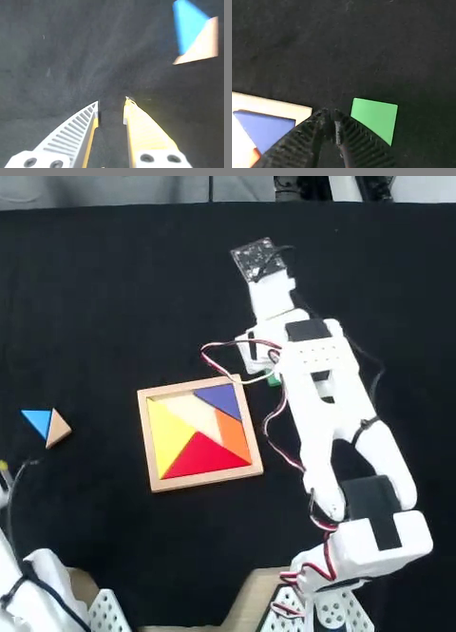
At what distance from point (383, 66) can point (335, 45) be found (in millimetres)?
44

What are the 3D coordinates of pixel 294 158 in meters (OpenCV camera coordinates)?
(-0.021, 0.032, 0.092)

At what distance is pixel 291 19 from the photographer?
0.581 feet

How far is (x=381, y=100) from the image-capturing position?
0.597 ft

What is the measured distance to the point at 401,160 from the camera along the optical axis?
3.61 inches

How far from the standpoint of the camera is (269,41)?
17.6 centimetres

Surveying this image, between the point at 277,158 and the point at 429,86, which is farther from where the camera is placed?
the point at 429,86

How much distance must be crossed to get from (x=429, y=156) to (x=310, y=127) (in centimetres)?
12.1

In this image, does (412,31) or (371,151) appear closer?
(371,151)

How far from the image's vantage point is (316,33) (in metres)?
0.178

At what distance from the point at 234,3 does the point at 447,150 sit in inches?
8.38

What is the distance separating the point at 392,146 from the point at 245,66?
13.7cm

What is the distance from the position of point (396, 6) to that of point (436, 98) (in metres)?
0.085

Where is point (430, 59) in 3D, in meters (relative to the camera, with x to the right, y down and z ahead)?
(0.073, -0.021, 0.185)

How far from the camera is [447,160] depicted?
18.6cm

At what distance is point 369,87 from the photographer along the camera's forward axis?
18.1 cm

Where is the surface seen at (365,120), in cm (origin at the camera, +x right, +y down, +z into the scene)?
(1.7, 2.9, 16.8)

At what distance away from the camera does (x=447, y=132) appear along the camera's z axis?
0.186 metres

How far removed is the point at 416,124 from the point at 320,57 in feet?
0.324

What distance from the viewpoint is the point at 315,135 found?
4.27 inches
